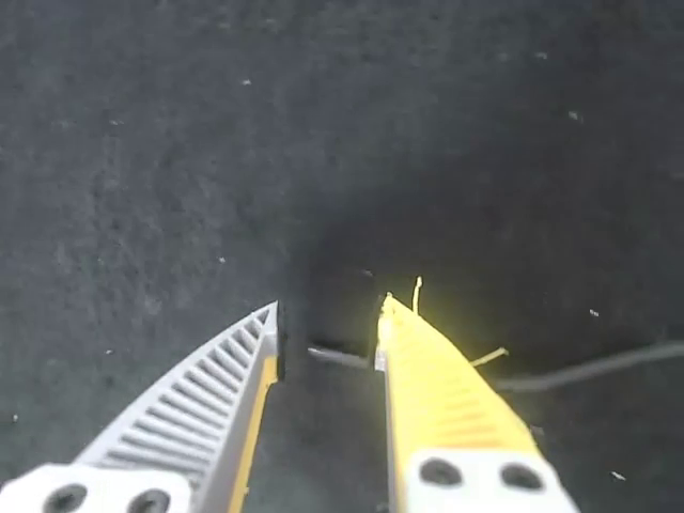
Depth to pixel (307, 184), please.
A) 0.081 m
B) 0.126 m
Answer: B
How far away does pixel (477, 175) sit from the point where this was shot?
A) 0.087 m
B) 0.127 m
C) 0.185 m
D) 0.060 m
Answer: B
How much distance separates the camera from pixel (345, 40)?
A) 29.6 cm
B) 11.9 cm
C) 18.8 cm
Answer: B
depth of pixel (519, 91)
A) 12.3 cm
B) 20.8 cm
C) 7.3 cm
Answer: A
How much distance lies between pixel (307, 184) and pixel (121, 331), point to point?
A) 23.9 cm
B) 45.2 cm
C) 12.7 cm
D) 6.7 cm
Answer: D
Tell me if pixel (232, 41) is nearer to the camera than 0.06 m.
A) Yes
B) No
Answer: B
